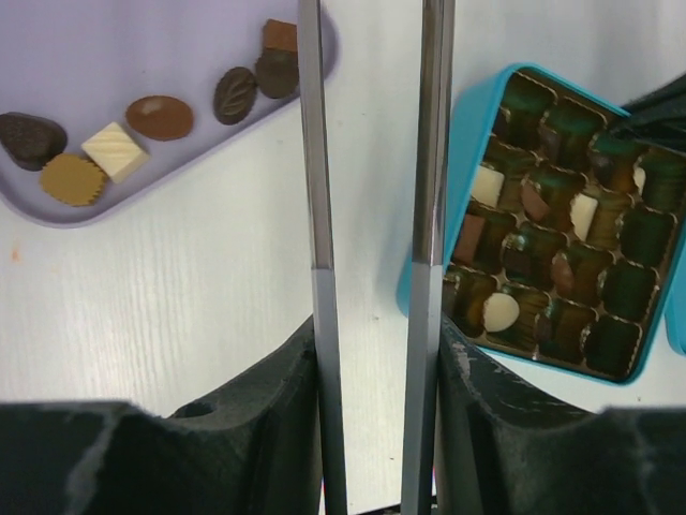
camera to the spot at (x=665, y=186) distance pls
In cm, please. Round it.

32 centimeters

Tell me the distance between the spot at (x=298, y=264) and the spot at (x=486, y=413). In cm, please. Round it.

26 centimeters

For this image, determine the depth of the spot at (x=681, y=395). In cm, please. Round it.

41 centimeters

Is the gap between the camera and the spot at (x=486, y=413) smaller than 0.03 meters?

no

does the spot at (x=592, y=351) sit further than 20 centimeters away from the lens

yes

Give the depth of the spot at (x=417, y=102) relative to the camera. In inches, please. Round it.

13 inches

